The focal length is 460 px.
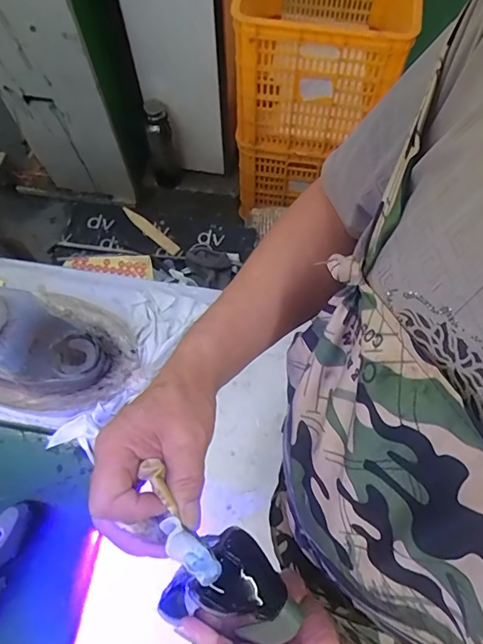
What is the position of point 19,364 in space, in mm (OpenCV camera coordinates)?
(-288, 56, 600)

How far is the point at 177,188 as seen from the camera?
178.7cm

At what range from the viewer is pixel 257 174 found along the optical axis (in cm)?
157.6

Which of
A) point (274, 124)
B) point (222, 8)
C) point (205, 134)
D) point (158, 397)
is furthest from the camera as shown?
point (205, 134)

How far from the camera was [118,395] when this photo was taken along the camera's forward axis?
2.107ft

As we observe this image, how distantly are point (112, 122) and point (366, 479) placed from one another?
1.512 m

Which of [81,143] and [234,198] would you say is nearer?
[81,143]

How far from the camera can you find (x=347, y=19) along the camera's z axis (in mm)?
1614

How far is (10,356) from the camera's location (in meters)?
0.579

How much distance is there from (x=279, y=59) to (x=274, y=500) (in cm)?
107.5

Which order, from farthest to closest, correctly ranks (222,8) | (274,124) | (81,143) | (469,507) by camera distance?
1. (81,143)
2. (274,124)
3. (222,8)
4. (469,507)

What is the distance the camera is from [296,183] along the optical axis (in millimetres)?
1579

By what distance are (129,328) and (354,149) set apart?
44.2cm

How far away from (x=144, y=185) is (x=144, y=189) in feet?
0.053

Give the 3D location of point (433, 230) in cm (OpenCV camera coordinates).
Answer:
(9.5, -4.5, 22.7)

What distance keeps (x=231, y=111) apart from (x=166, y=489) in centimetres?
142.8

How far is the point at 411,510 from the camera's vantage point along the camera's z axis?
0.241 metres

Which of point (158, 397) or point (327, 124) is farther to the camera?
point (327, 124)

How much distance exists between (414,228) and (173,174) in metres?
1.713

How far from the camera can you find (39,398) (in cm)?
65.8

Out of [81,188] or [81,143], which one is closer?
[81,143]

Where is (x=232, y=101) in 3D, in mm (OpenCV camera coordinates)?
(-27, -694, 1465)

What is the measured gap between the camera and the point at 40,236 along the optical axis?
177.8 centimetres
